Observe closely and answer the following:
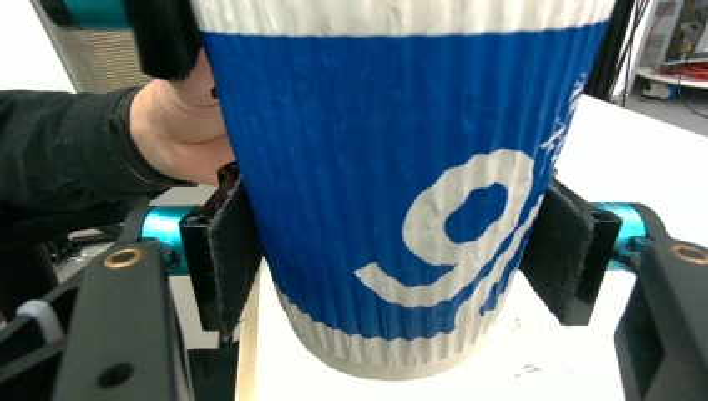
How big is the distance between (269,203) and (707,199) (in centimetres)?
43.4

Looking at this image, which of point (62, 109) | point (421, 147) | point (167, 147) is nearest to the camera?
point (421, 147)

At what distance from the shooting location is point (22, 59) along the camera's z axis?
194.5 centimetres

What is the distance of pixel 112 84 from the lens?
7.251ft

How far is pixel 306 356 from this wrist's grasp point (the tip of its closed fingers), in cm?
15.9

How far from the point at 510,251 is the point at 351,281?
0.035 meters

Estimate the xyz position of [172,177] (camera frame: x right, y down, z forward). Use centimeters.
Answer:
(-11.1, -1.4, 22.2)

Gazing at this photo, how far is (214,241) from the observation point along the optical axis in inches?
3.05

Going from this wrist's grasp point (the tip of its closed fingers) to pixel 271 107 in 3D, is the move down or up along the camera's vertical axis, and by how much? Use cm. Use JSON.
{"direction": "up", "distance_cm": 2.4}

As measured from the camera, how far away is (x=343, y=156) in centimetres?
6.8

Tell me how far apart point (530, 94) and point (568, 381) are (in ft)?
0.697

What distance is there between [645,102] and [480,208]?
124.71 inches

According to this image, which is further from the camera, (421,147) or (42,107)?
(42,107)

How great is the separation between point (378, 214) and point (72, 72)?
2705 mm

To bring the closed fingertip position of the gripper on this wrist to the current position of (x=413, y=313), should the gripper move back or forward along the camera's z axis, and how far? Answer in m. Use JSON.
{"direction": "back", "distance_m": 0.033}

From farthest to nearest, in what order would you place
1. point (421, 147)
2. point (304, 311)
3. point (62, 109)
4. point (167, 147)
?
point (62, 109) → point (167, 147) → point (304, 311) → point (421, 147)

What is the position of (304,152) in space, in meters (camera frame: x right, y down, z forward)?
(-0.009, -0.009, 0.070)

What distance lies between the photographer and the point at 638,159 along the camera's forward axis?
412mm

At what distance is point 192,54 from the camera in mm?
72

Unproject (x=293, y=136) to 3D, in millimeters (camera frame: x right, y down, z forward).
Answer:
(-11, -12, 68)

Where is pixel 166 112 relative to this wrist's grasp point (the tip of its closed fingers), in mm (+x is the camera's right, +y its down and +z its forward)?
(-97, -47, 57)

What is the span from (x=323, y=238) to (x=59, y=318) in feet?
0.170

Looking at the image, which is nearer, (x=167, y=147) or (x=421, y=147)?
(x=421, y=147)

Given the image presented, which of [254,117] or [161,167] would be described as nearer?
[254,117]

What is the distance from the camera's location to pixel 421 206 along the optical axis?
66mm

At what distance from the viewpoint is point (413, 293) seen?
76mm

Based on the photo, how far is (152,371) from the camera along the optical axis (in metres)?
0.047
